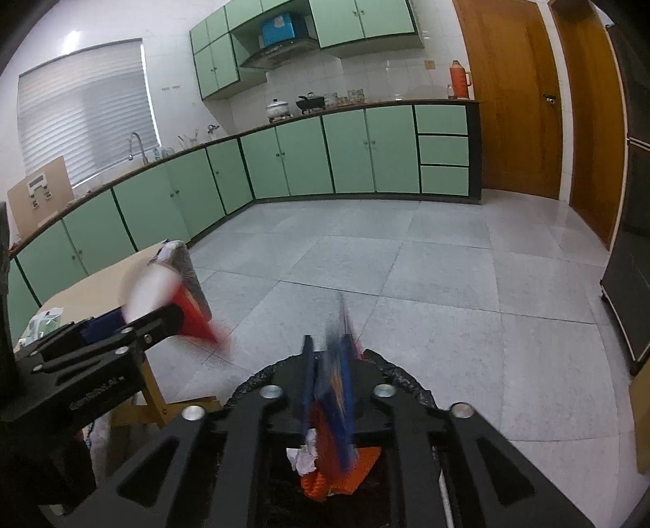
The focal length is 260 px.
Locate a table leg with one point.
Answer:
(156, 405)

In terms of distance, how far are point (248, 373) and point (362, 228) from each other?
111.2 centimetres

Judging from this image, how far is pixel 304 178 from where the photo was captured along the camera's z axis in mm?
2205

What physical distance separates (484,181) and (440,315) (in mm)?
1823

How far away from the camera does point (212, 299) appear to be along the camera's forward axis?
121.0cm

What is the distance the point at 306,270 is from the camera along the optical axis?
1.280 meters

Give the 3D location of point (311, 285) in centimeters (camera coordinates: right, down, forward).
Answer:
(-6.3, 9.6, 116.0)

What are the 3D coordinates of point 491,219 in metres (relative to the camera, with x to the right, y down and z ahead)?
(1.095, -0.307, 1.406)

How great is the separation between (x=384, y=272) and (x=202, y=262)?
48.48 inches

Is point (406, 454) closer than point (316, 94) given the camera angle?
Yes

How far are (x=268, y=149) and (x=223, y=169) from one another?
1.529ft

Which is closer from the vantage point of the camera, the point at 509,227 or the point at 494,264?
the point at 494,264

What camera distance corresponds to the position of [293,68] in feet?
6.943

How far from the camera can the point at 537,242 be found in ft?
3.579

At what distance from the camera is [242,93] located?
2.496 metres

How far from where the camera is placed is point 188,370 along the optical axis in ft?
2.679

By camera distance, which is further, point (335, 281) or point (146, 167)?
point (146, 167)

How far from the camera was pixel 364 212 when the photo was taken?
1800 mm
